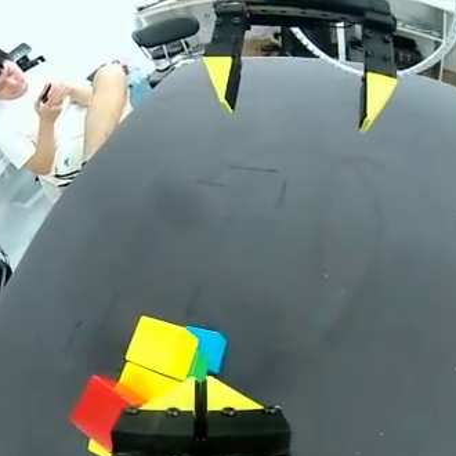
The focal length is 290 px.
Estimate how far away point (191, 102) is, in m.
0.462
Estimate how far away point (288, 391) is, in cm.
21.2
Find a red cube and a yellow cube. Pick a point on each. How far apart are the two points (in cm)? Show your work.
Red cube: pixel (101, 402), depth ≈ 12.8 cm
Yellow cube: pixel (163, 347), depth ≈ 16.5 cm
Offset in the image plane ≈ 3.5 cm
Depth offset = 16.5 - 12.8 = 3.7 cm
Distance = sqrt(offset in the image plane^2 + depth offset^2) = sqrt(3.5^2 + 3.7^2) = 5.1 cm
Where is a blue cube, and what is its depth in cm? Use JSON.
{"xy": [212, 343], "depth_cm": 22.2}
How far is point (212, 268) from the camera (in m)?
0.287
